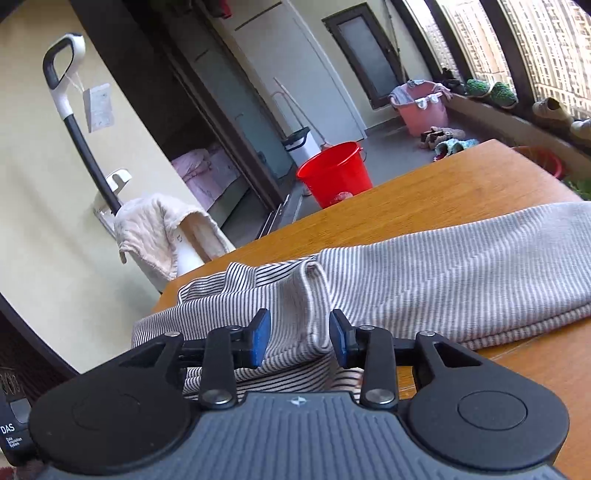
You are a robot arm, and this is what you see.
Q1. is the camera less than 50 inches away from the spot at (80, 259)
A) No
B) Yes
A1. B

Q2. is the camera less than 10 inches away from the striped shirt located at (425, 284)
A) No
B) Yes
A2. B

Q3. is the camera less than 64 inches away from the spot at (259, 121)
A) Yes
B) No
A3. B

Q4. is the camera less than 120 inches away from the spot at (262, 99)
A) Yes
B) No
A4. A

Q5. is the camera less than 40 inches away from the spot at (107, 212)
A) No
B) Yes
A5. B

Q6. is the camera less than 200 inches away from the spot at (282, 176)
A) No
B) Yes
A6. B

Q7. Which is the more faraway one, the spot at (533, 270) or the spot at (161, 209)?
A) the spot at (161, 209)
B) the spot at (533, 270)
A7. A

